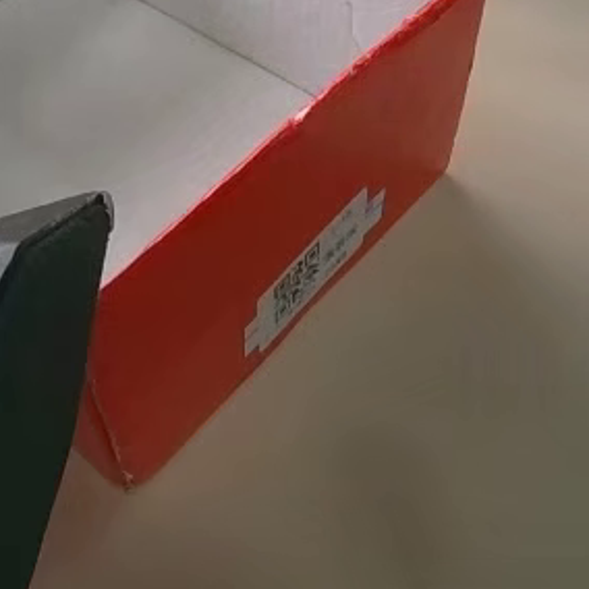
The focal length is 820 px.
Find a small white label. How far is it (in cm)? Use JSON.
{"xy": [334, 243], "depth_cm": 18.4}
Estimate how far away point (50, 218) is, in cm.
9.0
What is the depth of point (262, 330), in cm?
17.6
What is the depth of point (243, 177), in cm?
13.7
